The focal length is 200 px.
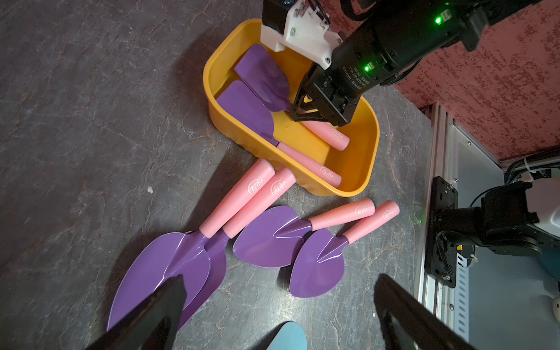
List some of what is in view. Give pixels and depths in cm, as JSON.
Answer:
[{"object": "yellow box", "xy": [360, 163], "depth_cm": 29.4}, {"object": "worktop", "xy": [90, 121], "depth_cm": 21.8}]

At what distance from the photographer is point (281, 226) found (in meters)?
0.272

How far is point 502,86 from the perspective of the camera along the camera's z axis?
17.43 inches

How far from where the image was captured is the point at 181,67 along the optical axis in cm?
27.5

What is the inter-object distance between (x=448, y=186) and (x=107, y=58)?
2.075 ft

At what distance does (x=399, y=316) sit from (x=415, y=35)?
0.619 feet

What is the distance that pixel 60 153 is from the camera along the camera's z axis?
0.201 m

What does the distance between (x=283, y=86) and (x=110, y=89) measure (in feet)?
0.733

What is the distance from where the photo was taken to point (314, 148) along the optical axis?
1.070 ft

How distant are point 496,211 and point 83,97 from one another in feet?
1.883

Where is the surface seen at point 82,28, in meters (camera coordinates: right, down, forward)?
(-0.237, -0.165, 0.238)

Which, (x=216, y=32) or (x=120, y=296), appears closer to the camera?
(x=120, y=296)

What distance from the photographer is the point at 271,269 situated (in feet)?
0.836

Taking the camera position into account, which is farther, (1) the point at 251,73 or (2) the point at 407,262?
(2) the point at 407,262

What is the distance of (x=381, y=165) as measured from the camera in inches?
15.15

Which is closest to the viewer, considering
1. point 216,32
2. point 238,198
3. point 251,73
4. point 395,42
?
point 395,42

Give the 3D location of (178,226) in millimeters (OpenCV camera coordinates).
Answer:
(-114, 57, 225)

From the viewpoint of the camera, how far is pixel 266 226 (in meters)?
0.259
